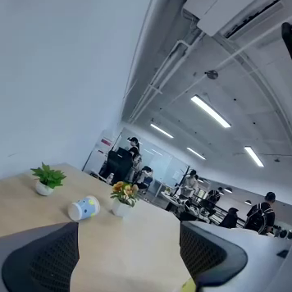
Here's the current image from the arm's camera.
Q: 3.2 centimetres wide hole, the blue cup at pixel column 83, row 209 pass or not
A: no
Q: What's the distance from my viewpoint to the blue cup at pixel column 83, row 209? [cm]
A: 34
